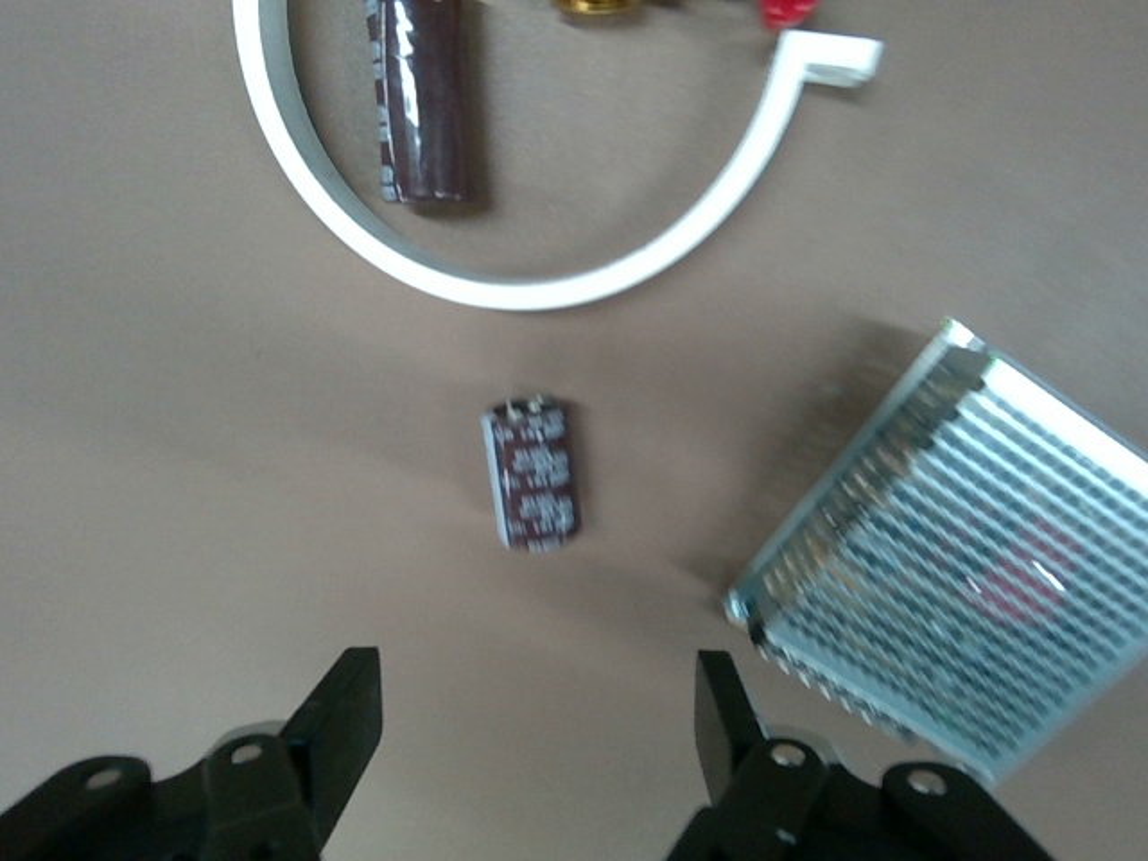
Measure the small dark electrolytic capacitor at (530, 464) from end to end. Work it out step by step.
True size ≈ 5.4 cm
Edge pixels: (521, 397), (543, 551)
Apparent size = √((543 − 521)² + (551 − 397)²) = 156 px
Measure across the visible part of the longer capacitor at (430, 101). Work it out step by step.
True size ≈ 2.4 cm
Edge pixels: (377, 103), (464, 100)
Apparent size = √((464 − 377)² + (103 − 100)²) = 87 px
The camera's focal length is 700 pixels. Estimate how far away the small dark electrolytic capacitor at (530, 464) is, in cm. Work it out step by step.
Depth = focal length × true size / apparent size = 700 × 5.4 / 156 = 24.2 cm
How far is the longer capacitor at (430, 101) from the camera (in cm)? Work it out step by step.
Depth = focal length × true size / apparent size = 700 × 2.4 / 87 = 19.3 cm
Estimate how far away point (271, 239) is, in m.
0.237
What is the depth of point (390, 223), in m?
0.233
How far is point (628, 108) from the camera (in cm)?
21.6
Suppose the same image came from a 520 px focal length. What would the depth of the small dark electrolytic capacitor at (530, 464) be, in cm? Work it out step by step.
Depth = focal length × true size / apparent size = 520 × 5.4 / 156 = 18.0 cm
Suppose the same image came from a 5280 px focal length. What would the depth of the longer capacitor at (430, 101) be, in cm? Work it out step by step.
Depth = focal length × true size / apparent size = 5280 × 2.4 / 87 = 145.7 cm
